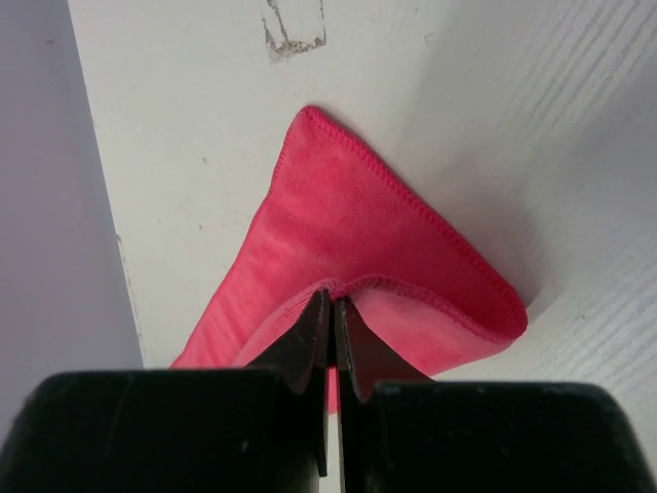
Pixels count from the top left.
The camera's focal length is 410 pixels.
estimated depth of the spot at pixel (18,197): 17.7 in
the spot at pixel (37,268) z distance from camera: 20.5 in
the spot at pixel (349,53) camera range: 7.5 in
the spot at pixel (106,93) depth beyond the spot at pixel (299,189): 4.9 in
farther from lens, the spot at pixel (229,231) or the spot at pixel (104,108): The spot at pixel (104,108)
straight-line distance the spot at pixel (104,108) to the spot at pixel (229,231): 7.6 in
